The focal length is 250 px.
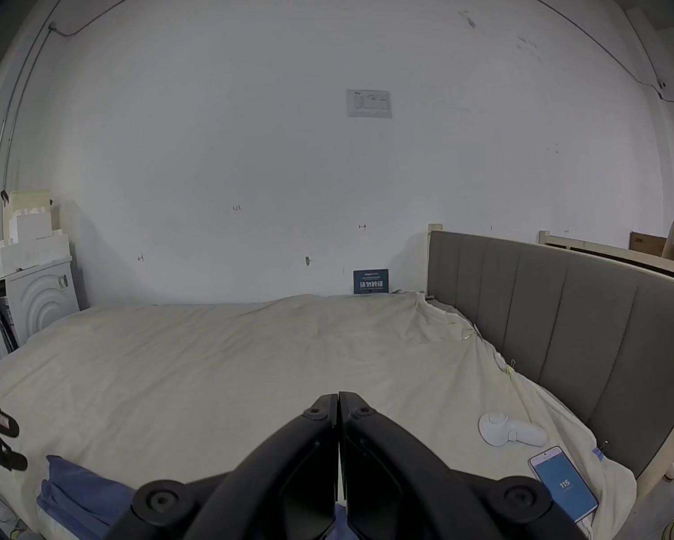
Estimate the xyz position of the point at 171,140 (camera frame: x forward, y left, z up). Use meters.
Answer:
(1.058, 0.884, 0.707)

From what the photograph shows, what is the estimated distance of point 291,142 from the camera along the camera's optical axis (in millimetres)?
1111

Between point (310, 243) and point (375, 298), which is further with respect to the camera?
point (310, 243)

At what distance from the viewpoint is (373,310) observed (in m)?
0.959

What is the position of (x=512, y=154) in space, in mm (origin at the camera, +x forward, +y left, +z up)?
(1156, -1022, 697)

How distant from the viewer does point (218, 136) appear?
1079mm

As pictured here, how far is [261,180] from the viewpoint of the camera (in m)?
1.137

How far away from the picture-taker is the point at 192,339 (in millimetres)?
743

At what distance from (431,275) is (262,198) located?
0.865 metres

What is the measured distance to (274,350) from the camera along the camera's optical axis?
0.684 metres

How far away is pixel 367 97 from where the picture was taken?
42.56 inches

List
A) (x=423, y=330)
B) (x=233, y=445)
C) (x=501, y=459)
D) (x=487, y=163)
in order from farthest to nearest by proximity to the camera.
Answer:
(x=487, y=163)
(x=423, y=330)
(x=233, y=445)
(x=501, y=459)

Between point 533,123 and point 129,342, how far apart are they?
2.372m

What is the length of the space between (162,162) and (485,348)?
1.618 meters

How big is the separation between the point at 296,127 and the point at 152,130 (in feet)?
2.762

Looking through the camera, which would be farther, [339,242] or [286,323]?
[339,242]

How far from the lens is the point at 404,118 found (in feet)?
3.638

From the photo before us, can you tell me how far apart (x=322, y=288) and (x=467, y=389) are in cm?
89.1

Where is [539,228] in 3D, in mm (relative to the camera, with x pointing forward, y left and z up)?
(1248, -1271, 286)

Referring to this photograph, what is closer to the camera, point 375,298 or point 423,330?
point 423,330

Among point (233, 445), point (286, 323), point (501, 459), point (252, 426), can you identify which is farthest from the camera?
point (286, 323)

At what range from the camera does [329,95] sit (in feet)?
3.516

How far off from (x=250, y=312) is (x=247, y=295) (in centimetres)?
24.4
